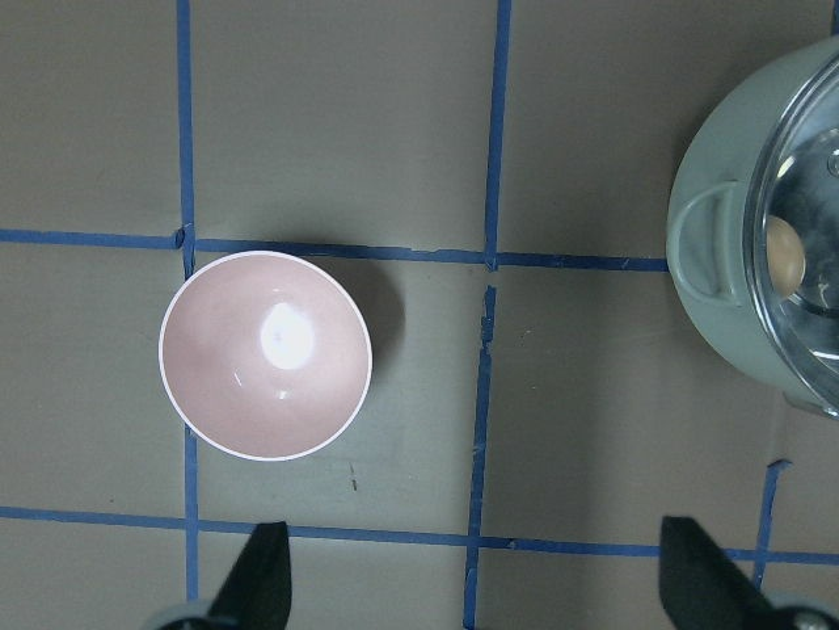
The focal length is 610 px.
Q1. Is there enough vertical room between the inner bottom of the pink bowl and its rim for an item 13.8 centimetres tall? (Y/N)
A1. N

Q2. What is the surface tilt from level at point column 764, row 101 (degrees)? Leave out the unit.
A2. 86

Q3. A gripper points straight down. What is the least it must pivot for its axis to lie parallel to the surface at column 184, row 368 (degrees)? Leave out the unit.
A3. 20

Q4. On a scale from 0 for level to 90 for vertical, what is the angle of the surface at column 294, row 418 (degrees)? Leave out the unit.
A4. 68

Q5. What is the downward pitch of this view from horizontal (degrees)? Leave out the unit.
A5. 81

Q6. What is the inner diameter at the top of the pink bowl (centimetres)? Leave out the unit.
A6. 13.8

